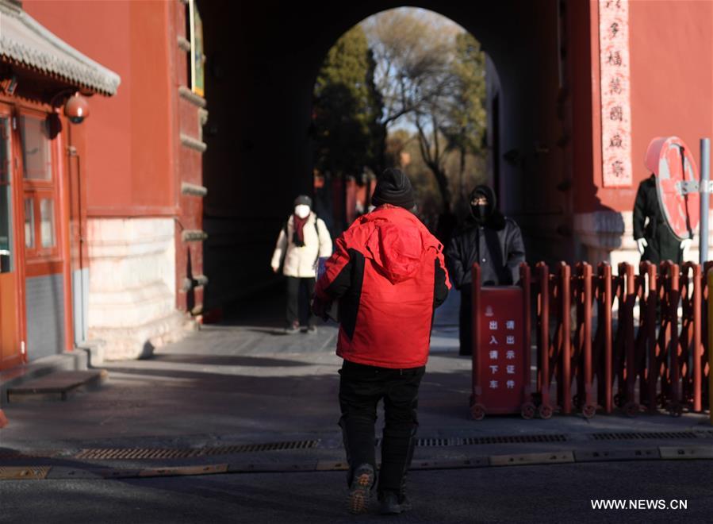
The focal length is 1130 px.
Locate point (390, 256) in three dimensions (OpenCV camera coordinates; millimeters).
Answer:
(161, -28, 5355)

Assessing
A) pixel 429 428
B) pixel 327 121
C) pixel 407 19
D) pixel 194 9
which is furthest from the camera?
pixel 407 19

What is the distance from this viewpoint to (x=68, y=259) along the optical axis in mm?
10711

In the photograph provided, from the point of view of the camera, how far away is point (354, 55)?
4484 cm

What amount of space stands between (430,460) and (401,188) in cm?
188

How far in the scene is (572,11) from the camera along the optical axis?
14672 millimetres

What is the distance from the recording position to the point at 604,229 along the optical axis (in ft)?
43.6

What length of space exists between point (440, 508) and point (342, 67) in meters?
39.8

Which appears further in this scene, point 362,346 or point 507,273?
point 507,273

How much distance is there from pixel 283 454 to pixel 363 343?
1782 mm

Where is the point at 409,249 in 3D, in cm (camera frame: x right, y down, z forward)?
(25, -6, 539)

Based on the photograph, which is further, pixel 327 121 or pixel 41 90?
pixel 327 121

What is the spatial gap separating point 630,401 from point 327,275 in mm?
3174

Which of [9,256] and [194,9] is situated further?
[194,9]

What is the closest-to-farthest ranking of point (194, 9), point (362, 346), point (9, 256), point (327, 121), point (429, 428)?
point (362, 346) → point (429, 428) → point (9, 256) → point (194, 9) → point (327, 121)

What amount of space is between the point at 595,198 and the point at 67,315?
6311 mm

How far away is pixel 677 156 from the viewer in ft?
28.2

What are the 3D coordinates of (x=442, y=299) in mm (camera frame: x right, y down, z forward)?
(431, 188, 5645)

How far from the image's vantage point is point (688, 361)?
7.84 meters

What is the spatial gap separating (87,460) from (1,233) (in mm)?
3201

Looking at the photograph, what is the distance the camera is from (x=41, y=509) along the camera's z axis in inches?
226

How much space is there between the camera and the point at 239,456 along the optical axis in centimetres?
696

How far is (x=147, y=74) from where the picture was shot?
12438 mm
